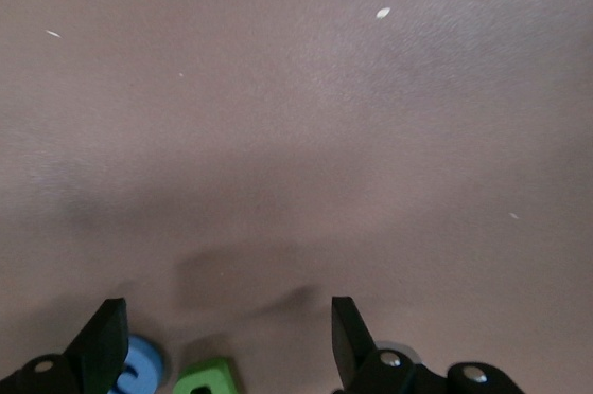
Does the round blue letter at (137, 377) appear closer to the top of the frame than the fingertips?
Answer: No.
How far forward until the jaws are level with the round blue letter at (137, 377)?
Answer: Something like 0.7 cm.
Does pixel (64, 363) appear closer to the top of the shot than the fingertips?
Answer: No.
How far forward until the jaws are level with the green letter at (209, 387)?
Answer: Something like 1.0 cm.
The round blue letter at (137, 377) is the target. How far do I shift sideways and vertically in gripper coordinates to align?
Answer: It's 4.0 cm to the left and 3.4 cm down in the gripper's frame.
